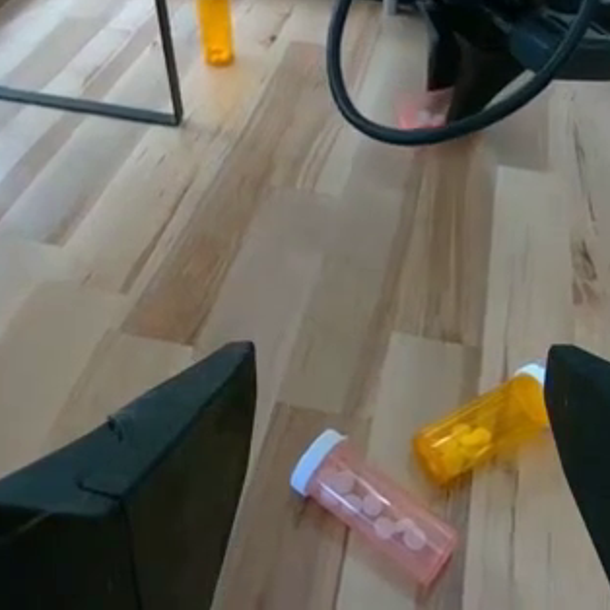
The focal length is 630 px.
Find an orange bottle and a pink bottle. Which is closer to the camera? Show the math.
Orange bottle: at (500, 418), depth: about 26.5 cm
Pink bottle: at (337, 476), depth: about 23.9 cm
Comparison: 23.9 < 26.5
Closer: pink bottle
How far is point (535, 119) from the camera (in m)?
0.435
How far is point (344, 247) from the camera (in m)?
0.344
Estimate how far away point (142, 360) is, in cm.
28.9
